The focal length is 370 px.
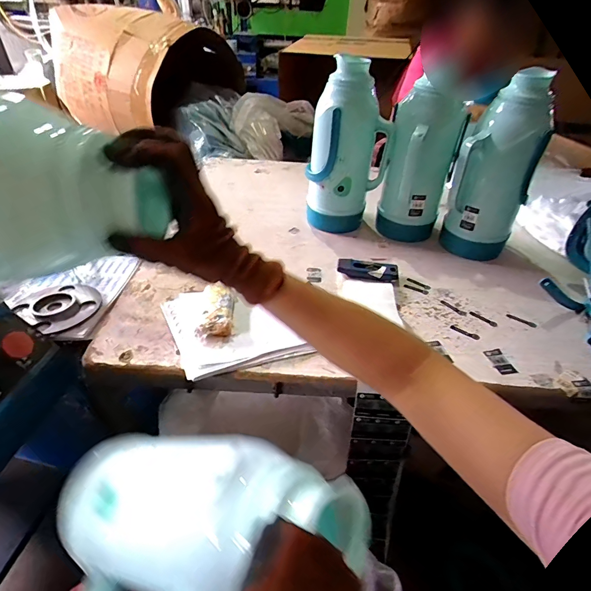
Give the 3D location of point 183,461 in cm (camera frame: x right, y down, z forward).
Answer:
(-12.0, 17.8, 39.3)

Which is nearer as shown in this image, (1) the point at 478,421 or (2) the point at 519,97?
(1) the point at 478,421

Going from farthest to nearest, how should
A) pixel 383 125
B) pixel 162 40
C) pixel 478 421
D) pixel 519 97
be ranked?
pixel 162 40 > pixel 383 125 > pixel 519 97 > pixel 478 421

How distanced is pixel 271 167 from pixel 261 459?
1204 mm

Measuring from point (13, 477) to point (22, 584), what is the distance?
10.23 inches

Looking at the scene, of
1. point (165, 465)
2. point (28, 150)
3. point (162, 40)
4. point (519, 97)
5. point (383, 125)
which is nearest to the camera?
point (28, 150)

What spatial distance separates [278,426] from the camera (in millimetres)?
778

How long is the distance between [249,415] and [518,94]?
81.4 cm

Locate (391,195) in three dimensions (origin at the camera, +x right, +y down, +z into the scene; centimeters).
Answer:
(24.6, -25.5, 94.1)

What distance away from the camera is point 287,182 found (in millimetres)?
1247

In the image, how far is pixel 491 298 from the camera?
0.79 meters

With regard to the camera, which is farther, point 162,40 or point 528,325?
point 162,40

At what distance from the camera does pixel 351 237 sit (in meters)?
0.98

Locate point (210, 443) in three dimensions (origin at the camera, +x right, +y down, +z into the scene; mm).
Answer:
(-91, 159, 397)

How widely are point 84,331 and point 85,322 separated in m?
0.03

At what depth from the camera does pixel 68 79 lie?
162.8 cm

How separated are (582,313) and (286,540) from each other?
774 millimetres

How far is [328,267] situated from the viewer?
2.810 feet

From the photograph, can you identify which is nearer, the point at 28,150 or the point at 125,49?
the point at 28,150

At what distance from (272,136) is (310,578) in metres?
1.57

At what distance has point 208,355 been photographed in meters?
0.60

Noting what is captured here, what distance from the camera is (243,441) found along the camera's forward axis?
1.252ft

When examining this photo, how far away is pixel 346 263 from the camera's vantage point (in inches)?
33.55
